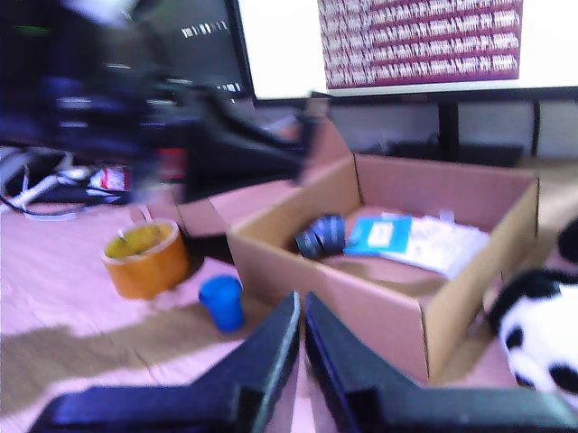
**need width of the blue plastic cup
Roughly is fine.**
~3 cm

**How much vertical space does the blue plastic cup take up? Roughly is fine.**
~4 cm

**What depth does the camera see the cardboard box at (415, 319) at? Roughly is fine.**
~25 cm

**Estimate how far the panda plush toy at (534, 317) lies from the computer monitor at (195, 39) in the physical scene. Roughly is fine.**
~59 cm

